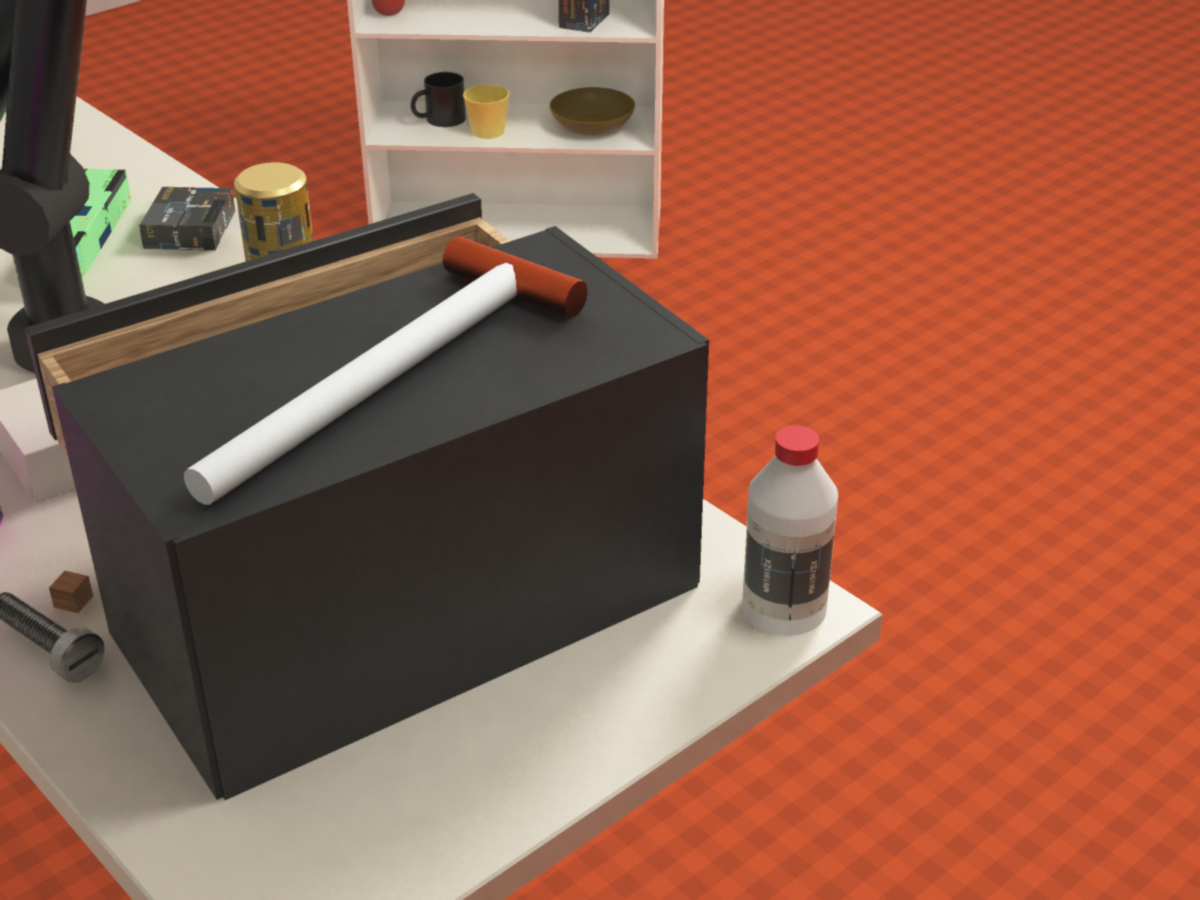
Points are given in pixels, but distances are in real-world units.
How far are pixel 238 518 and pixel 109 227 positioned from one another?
0.827 metres

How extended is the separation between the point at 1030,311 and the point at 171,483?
236.3 cm

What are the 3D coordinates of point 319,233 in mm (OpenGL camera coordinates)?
(-558, 431, -3388)

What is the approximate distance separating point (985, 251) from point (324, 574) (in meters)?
2.475

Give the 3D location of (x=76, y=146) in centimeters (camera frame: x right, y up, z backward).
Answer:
(-58.6, 34.0, -190.7)

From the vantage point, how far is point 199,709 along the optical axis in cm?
106.8

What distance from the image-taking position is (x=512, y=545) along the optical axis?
1.150 m

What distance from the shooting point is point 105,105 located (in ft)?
12.743

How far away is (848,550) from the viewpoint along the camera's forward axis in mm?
2574

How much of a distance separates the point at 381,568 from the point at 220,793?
7.32 inches

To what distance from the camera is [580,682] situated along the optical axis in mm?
1204

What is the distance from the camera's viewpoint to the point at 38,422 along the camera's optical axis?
1.384 m

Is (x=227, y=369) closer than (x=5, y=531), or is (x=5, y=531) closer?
(x=227, y=369)

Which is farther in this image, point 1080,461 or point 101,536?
point 1080,461

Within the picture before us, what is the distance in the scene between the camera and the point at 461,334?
1173mm

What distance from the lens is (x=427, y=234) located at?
1.346m

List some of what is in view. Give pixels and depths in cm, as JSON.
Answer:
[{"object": "box", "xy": [187, 218], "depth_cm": 171.0}, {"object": "bolt", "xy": [62, 644], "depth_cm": 118.7}]

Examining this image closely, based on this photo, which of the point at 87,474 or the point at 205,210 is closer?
the point at 87,474
